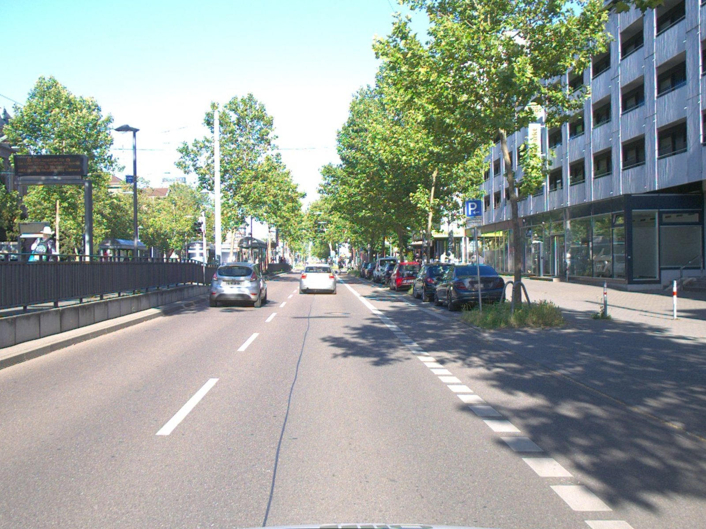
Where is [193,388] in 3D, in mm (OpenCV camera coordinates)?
(-1852, 1376, 8255)

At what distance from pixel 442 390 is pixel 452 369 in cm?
168

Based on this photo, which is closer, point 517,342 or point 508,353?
point 508,353

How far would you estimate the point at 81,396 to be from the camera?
25.0 feet

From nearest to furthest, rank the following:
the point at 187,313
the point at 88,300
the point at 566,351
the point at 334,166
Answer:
the point at 566,351
the point at 88,300
the point at 187,313
the point at 334,166

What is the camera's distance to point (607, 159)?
43265mm

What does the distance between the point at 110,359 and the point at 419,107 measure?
11116 mm

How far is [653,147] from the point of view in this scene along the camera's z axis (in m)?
34.3

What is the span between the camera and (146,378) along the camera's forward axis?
8.79m

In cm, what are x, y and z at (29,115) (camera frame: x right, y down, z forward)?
(-1996, -880, 4357)

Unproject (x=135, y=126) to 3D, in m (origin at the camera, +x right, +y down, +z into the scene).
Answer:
(-6.22, -3.76, 20.26)

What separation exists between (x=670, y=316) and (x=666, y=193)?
615 inches

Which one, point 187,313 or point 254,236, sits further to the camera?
point 254,236

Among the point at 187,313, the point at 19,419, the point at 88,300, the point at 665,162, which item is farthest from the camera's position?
the point at 665,162

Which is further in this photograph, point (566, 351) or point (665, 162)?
point (665, 162)

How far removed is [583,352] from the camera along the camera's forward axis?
12.0 metres

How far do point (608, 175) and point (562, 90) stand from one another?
23397 mm

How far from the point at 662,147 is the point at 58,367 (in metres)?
34.0

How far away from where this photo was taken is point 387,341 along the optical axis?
1383 cm

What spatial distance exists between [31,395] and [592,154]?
1546 inches

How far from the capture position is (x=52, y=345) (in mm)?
11470

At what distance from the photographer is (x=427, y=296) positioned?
28.0 metres

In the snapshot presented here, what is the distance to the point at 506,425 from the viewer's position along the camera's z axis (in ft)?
22.0
